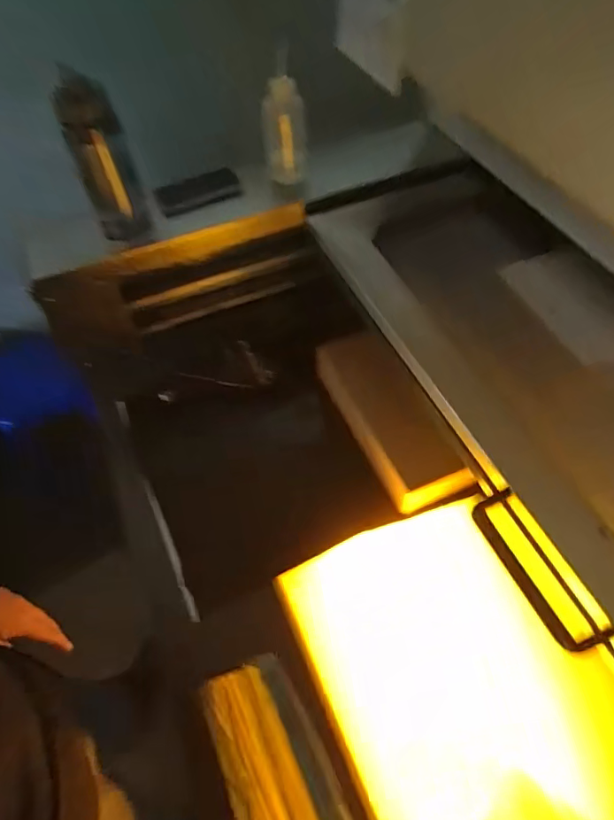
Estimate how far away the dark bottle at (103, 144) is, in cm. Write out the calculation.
Edge pixels: (66, 66), (137, 246)
Physical size: about 31.6 cm
Size in pixels = sqrt((137 - 66)^2 + (246 - 66)^2) = 193 px
Focal length: about 510 px
Depth = focal length * physical size / size in pixels = 510 * 31.6 / 193 = 83.5 cm
